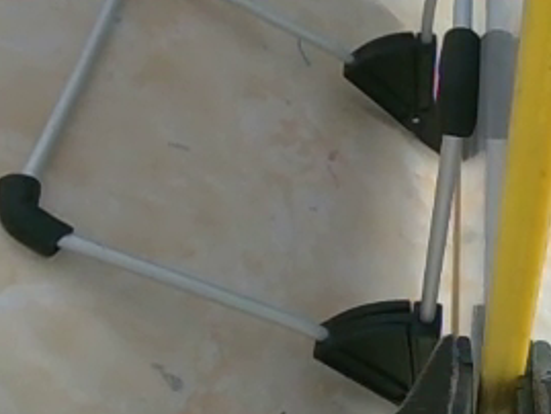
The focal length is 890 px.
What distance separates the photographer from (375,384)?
0.293m

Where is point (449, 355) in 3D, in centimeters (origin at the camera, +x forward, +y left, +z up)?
(13.6, -2.7, -2.3)

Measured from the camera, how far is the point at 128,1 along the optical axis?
35.3 centimetres

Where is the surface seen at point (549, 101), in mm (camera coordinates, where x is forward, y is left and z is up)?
(95, -30, 12)

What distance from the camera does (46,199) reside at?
0.914ft

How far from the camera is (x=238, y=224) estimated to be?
0.315 metres

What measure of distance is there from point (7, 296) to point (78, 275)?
0.86 inches

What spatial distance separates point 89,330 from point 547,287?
22.6 centimetres

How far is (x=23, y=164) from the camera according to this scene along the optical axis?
0.282m

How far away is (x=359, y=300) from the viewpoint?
325mm

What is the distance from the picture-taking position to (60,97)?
304 mm

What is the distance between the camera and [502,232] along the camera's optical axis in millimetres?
107

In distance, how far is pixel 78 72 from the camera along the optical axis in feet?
1.030

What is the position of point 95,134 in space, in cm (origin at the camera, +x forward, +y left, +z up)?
(30.4, 5.4, 2.3)
